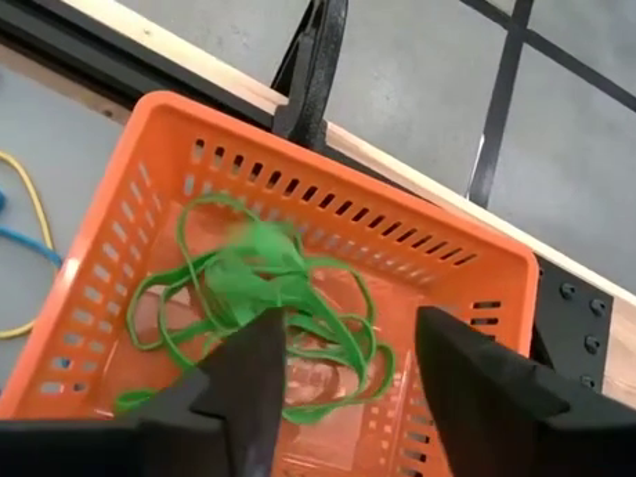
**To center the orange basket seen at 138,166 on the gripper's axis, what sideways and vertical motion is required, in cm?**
The gripper should go 6.4 cm to the left and 3.1 cm up.

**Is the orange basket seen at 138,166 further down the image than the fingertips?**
No.

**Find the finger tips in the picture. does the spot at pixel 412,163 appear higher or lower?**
The spot at pixel 412,163 is higher in the picture.

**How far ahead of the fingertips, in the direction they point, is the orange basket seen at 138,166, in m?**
Still 0.043 m.

